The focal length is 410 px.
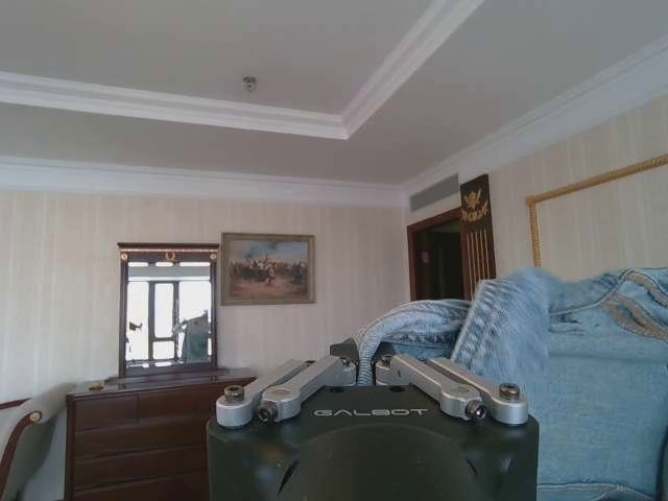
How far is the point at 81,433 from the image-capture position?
8.382 feet

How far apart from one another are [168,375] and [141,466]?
0.653 metres

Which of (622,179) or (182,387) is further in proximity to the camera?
(182,387)

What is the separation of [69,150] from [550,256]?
3331 millimetres

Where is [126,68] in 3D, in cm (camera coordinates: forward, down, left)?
(213.8, -98.0, 109.7)

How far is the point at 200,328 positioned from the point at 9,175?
1799 mm

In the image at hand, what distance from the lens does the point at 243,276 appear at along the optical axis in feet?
11.580

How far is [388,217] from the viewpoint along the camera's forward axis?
412.7 cm

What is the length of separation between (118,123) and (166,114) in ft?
1.052

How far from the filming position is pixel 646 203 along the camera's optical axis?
1.967 meters

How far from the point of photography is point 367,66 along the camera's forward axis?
2.189m

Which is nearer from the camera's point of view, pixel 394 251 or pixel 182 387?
pixel 182 387

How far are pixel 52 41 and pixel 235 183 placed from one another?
180.0 centimetres

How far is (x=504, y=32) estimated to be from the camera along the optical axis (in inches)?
68.95

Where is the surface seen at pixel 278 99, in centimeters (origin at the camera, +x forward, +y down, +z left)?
(254.6, -96.6, 36.0)

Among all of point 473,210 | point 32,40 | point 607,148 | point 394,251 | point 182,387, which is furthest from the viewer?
point 394,251

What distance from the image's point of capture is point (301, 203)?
12.508 feet

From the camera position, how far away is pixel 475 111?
2521 millimetres

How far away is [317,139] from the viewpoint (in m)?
2.874

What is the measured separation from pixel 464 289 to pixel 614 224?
1.284 m

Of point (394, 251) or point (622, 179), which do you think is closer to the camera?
point (622, 179)

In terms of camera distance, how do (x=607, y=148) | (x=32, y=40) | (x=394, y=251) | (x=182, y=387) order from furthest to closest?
(x=394, y=251), (x=182, y=387), (x=607, y=148), (x=32, y=40)

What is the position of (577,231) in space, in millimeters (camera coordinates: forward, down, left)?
(2321, -138, -1369)
